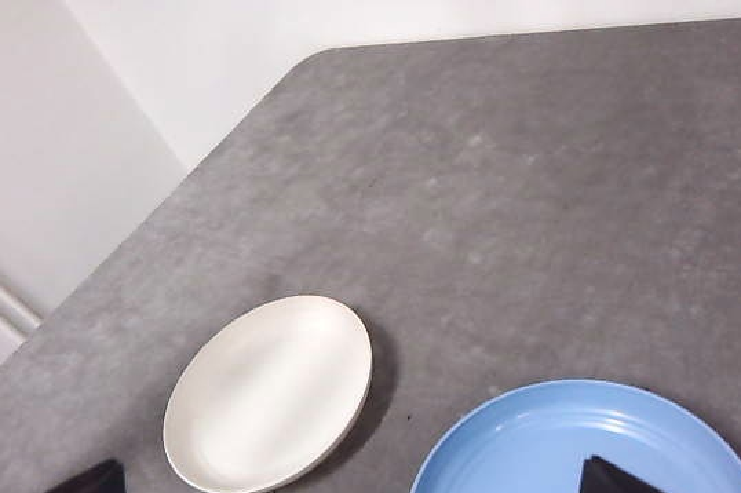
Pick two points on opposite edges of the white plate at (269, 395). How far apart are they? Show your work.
Physical span ≈ 19.4 cm
Edges: (186, 480), (353, 312)
Apparent span = √((353 − 186)² + (480 − 312)²) = 237 px
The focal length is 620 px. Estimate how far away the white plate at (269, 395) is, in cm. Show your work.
Distance from the camera = focal length × physical span / apparent span = 620 × 19.4 / 237 = 50.8 cm
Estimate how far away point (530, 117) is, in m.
0.643
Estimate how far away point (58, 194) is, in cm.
136.0
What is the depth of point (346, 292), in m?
0.594
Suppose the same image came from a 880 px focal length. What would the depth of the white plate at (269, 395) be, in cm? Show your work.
Distance from the camera = focal length × physical span / apparent span = 880 × 19.4 / 237 = 72.0 cm
